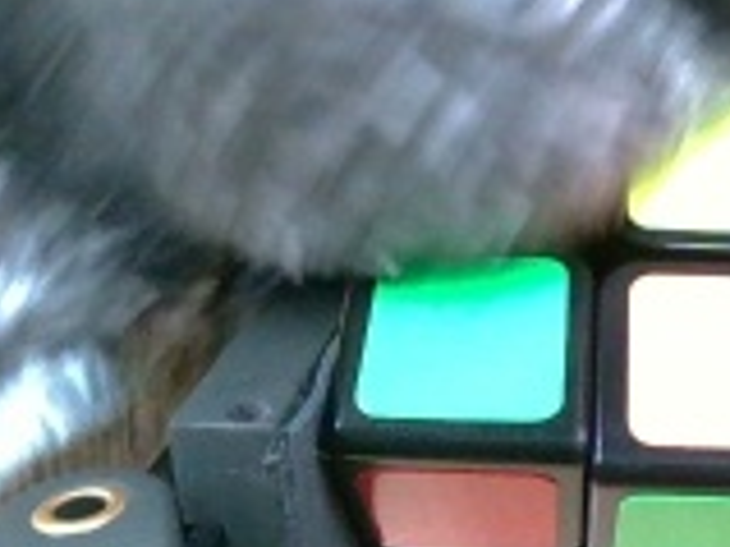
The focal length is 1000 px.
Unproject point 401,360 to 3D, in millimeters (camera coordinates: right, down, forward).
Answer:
(3, 6, 75)

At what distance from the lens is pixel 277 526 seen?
70 mm

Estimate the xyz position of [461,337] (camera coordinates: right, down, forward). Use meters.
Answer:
(0.007, 0.005, 0.075)

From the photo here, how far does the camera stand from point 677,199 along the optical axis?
7.7 cm

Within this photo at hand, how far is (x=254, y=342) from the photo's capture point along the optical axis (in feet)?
0.268

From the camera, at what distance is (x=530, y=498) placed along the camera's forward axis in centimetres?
7.2

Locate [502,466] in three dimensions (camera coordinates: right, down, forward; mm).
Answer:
(10, 14, 70)

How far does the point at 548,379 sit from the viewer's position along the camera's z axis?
7.1cm

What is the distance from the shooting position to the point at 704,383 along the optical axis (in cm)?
6.9

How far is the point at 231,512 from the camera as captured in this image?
71 mm

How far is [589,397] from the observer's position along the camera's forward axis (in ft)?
0.229

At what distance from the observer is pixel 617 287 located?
75mm
